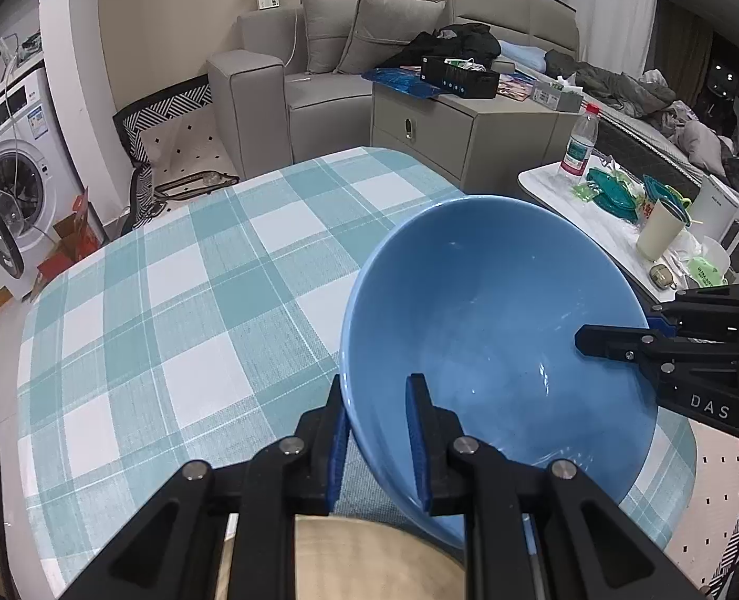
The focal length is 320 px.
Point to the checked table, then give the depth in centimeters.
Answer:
(174, 319), 29.0 centimeters

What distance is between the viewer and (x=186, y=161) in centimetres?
141.0

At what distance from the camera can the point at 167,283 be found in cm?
32.0

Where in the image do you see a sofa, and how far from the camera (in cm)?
(305,83), 110.3 cm

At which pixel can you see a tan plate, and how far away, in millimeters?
(357, 571), 157 millimeters

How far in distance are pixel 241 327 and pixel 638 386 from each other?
31.4cm

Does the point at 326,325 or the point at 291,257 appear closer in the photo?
the point at 326,325

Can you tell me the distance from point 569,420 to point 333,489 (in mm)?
154

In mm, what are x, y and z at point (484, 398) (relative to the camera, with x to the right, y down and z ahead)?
(69, 59, 178)

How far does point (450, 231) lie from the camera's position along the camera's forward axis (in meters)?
0.15

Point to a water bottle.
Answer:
(581, 140)

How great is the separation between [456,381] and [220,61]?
4.649ft

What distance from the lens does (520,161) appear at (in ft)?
2.47

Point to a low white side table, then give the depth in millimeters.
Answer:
(547,182), 656 millimeters

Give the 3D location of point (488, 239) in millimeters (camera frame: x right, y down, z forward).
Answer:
(64, -33, 164)

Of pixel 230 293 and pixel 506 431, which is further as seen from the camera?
pixel 230 293

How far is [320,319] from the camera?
297 mm

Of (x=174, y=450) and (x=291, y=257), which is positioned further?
(x=291, y=257)

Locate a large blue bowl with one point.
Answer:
(489, 329)

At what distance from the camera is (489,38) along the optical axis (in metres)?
1.09

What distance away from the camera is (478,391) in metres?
0.18

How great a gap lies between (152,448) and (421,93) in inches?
32.54

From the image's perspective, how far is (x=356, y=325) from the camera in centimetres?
12.1
